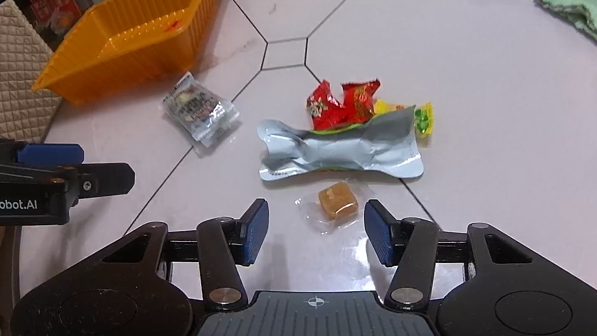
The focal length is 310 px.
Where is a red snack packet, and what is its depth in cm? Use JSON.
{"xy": [328, 113], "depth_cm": 23.5}
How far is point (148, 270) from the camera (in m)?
0.06
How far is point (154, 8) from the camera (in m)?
0.42
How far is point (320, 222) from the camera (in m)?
0.20
